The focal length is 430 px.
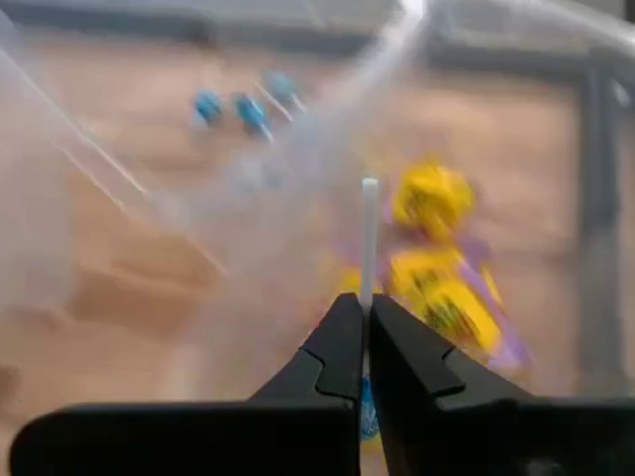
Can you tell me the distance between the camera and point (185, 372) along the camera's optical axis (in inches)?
12.42

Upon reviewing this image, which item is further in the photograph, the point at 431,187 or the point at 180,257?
the point at 180,257

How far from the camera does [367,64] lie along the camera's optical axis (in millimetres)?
390

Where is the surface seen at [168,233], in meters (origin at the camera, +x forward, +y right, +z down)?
(0.355, -0.122, -0.004)

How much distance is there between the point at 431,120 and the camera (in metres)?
0.364

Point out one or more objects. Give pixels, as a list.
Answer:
- thin white stick (368, 238)

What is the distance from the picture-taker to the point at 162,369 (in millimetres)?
318

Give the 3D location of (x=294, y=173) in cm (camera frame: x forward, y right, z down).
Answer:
(36.0, -1.9, -5.4)

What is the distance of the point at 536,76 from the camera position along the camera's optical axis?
36.8 cm

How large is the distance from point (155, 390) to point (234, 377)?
5.9 centimetres

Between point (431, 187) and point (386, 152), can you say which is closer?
point (431, 187)

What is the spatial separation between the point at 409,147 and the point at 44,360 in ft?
1.092

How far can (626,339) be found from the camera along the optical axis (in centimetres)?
28.9

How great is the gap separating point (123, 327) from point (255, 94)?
22.8cm

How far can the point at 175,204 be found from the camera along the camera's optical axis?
0.364m

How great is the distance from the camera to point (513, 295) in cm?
30.9

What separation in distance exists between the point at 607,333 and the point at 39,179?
47.6 centimetres

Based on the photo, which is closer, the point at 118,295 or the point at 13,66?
the point at 118,295
